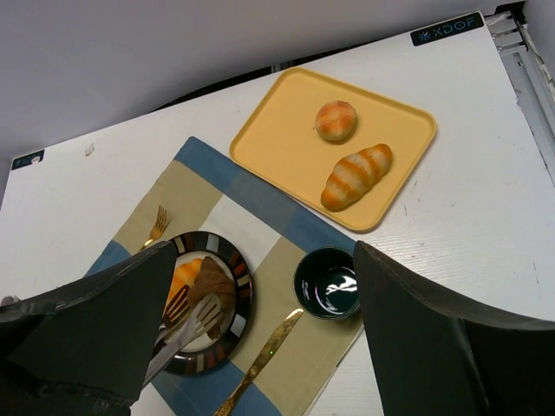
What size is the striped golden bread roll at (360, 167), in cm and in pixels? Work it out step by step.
Actual size ≈ 12.8 cm
Edge pixels: (323, 205), (384, 145)
Apparent size = √((384 - 323)² + (205 - 145)²) = 86 px
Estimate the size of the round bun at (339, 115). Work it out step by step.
Actual size ≈ 6.8 cm
Edge pixels: (320, 135), (350, 105)
Apparent size = √((350 - 320)² + (135 - 105)²) = 42 px
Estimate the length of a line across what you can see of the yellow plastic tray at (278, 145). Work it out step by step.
Actual size ≈ 21.9 cm
Edge pixels: (298, 198), (362, 89)
Apparent size = √((362 - 298)² + (198 - 89)²) = 126 px
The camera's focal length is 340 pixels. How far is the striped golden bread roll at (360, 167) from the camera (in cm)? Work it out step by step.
Depth = focal length × actual size / apparent size = 340 × 12.8 / 86 = 50.6 cm
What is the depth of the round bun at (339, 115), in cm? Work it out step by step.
Depth = focal length × actual size / apparent size = 340 × 6.8 / 42 = 55.0 cm
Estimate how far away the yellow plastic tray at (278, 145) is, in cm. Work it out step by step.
Depth = focal length × actual size / apparent size = 340 × 21.9 / 126 = 59.1 cm
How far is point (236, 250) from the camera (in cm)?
53.5
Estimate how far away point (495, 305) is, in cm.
41.8
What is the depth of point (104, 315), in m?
0.088
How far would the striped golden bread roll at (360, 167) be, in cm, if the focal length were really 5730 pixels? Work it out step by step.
Depth = focal length × actual size / apparent size = 5730 × 12.8 / 86 = 852.8 cm
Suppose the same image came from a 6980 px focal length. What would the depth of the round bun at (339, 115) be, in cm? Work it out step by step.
Depth = focal length × actual size / apparent size = 6980 × 6.8 / 42 = 1130.1 cm
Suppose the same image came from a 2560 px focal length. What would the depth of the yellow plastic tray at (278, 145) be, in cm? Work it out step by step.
Depth = focal length × actual size / apparent size = 2560 × 21.9 / 126 = 445.0 cm
